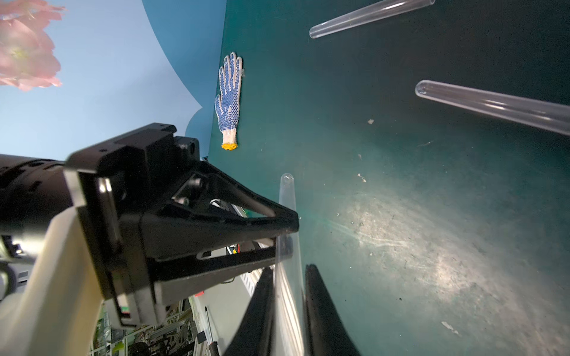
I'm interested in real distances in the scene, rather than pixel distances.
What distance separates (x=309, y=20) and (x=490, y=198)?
28.8cm

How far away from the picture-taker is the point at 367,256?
0.225 meters

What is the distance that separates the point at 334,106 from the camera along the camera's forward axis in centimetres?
25.9

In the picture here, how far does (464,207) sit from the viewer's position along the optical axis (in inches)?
6.38

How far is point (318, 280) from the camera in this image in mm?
76

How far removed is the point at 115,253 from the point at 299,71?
0.293 m

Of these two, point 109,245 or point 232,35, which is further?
point 232,35

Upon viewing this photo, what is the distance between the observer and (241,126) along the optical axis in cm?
45.3

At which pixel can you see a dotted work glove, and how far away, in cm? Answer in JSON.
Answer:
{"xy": [229, 101], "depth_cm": 47.8}

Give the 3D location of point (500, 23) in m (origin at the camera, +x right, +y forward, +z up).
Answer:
(0.158, 0.145, 0.097)

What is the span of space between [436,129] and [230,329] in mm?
592

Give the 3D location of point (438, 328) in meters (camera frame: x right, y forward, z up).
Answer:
(0.135, 0.177, -0.134)

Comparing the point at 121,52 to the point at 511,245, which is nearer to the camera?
the point at 511,245

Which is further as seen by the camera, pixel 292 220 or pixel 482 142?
pixel 482 142

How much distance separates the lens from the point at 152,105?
56.1 centimetres

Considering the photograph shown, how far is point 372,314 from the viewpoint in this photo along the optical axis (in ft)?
0.728

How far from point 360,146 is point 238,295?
43.3cm

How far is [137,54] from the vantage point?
1.617ft

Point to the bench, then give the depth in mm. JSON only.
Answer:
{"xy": [431, 246], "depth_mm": 179}
